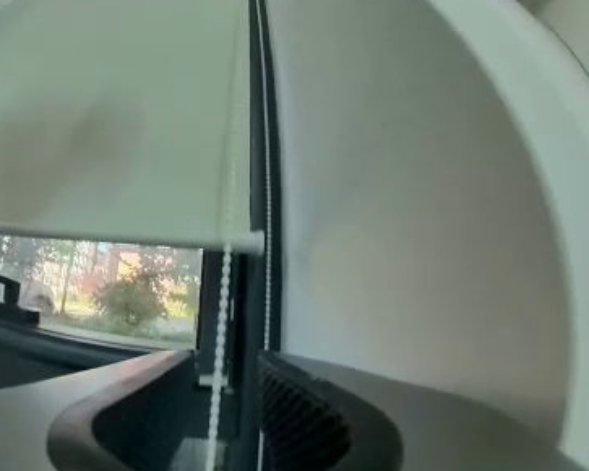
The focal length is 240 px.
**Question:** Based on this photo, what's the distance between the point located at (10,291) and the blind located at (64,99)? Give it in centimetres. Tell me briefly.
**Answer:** Best guess: 29.7 centimeters.

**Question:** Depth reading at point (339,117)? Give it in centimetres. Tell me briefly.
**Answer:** About 13.9 centimeters from the camera.

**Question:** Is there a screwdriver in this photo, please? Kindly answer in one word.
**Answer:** No

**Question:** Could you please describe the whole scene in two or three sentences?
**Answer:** The view is of a dark-framed window beside a plain pale wall, with a light-coloured covering pulled partway down and a beaded cord hanging next to it. Through the uncovered part of the glass, greenery can be seen outside in daylight. The dark-edged jaws of a gripper appear at the bottom of the photo.

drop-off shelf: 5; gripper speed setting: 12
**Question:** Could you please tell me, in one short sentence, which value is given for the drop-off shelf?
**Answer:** The drop-off shelf value is 5.

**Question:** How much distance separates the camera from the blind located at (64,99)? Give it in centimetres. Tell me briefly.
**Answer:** Maybe 20.5 centimeters.

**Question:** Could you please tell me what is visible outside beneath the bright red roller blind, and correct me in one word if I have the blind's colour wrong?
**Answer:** White

